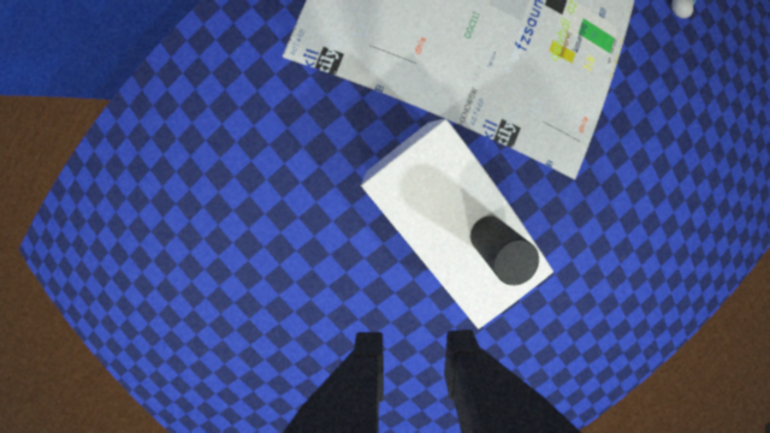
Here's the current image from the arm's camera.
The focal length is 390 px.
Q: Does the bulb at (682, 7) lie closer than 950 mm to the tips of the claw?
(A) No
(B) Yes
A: B
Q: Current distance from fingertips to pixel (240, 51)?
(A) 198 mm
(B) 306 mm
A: B
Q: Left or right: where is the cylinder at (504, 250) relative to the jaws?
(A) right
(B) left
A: A
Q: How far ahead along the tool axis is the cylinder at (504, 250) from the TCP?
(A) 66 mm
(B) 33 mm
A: A
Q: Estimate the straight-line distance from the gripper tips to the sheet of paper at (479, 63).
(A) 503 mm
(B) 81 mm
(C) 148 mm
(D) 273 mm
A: D
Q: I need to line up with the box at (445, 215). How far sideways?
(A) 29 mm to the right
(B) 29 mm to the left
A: A
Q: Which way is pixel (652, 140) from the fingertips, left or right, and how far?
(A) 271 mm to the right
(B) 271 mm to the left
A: A
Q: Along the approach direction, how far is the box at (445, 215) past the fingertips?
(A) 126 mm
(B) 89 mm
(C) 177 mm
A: A
